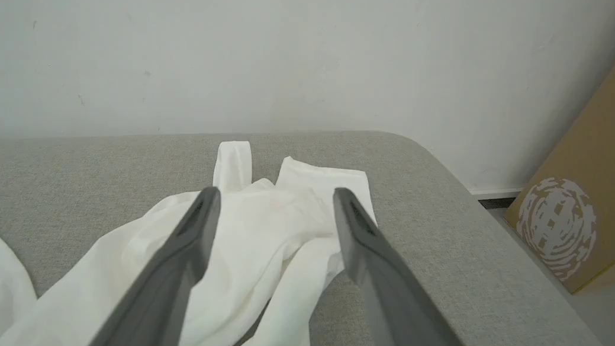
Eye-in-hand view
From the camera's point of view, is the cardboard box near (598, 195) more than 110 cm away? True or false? False
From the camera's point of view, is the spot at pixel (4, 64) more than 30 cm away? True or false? True
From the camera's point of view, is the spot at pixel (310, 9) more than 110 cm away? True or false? False
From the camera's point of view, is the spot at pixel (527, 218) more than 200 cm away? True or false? False
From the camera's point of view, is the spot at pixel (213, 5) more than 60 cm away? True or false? False
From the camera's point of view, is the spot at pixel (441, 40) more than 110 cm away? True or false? False
